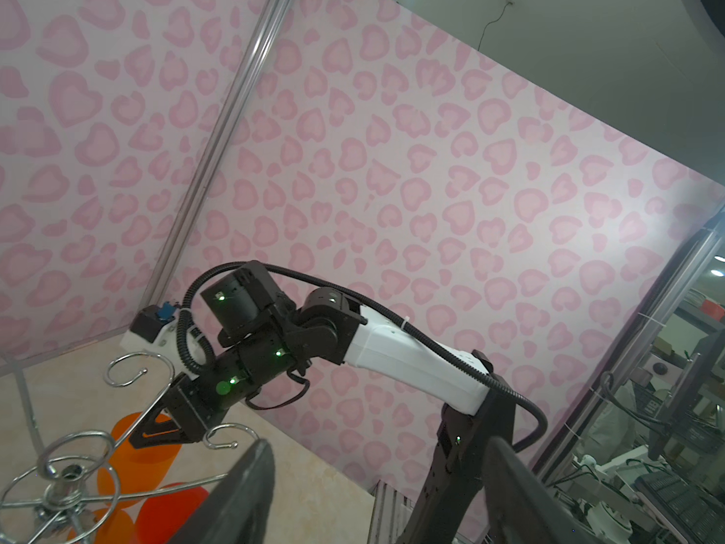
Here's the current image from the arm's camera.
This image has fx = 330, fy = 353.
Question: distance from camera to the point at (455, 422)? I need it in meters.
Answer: 0.424 m

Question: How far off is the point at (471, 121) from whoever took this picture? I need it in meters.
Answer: 0.720 m

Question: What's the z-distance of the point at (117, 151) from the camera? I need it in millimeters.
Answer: 611 mm

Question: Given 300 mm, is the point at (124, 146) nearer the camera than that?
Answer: no

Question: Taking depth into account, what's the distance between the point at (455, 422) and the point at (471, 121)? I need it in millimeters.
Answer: 589 mm

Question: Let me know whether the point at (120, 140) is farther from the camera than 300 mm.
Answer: yes

